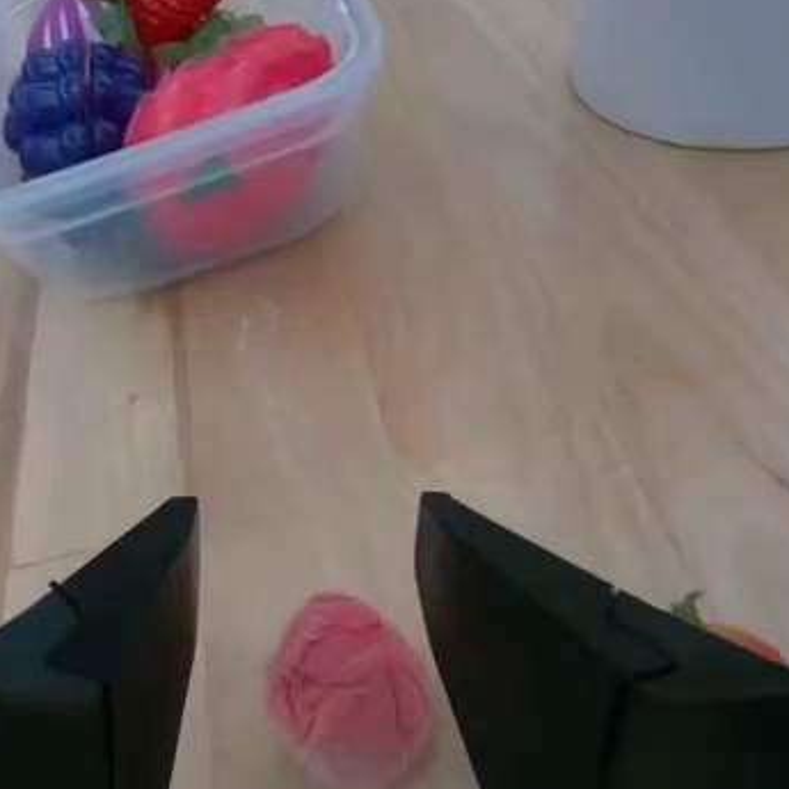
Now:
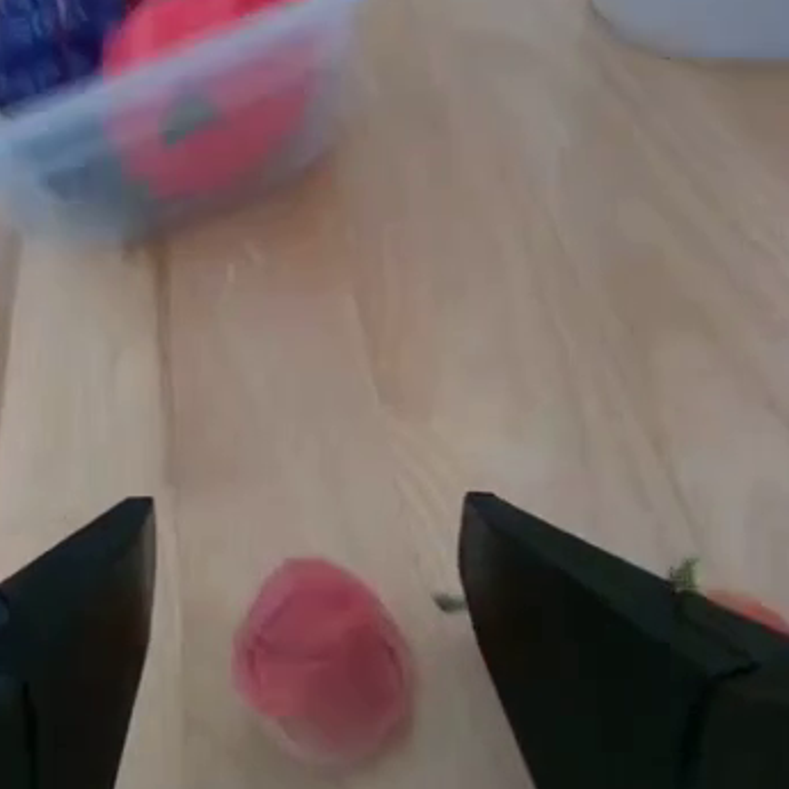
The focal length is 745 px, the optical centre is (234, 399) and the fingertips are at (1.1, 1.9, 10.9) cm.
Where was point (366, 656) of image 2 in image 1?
[393, 686]
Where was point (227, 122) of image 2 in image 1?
[245, 186]
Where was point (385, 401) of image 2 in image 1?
[395, 448]
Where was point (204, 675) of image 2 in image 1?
[231, 711]
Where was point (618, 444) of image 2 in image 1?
[614, 490]
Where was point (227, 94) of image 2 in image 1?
[247, 161]
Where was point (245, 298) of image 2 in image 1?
[260, 348]
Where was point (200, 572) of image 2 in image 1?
[223, 610]
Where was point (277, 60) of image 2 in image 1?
[296, 130]
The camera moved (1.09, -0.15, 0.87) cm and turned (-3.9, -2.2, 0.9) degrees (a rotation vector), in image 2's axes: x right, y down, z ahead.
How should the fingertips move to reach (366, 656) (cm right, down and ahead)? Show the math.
In image 1: (393, 686)
Lens distortion: small
Without the rotation = (393, 686) rotated by (3.9, 2.2, -0.9) degrees = (423, 629)
Shift in x = 423 - 366 = 57 px
Pixels from centre = 423 - 234 = 189 px
Depth = (focal length · move right - pixels from centre · move ahead) / shift = (745 · 1.09 - 189 · 0.87) / 57 = (812.05 - 164.43) / 57 = 647.62 / 57 = 11.4 cm
Right of the camera = (x - centre x) · depth / focal length = (366 - 234) · 11.4 / 745 = 2.0 cm
Down from the camera = (y - centre y) · depth / focal length = (656 - 399) · 11.4 / 745 = 3.9 cm
Offset = (right, down, depth) - fingertips = (2.0, 3.9, 11.4) - (1.1, 1.9, 10.9) = (0.9, 2.0, 0.5) cm
Between the fingers? no
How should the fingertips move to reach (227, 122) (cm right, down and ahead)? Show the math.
In image 1: (245, 186)
Lens distortion: small
Without the rotation = (245, 186) rotated by (3.9, 2.2, -0.9) degrees = (270, 129)
Shift in x = 270 - 227 = 43 px
Pixels from centre = 270 - 234 = 36 px
Depth = (focal length · move right - pixels from centre · move ahead) / shift = (745 · 1.09 - 36 · 0.87) / 43 = (812.05 - 31.32) / 43 = 780.73 / 43 = 18.2 cm
Right of the camera = (x - centre x) · depth / focal length = (227 - 234) · 18.2 / 745 = -0.2 cm
Down from the camera = (y - centre y) · depth / focal length = (122 - 399) · 18.2 / 745 = -6.8 cm
Offset = (right, down, depth) - fingertips = (-0.2, -6.8, 18.2) - (1.1, 1.9, 10.9) = (-1.3, -8.7, 7.3) cm
Between the fingers? no
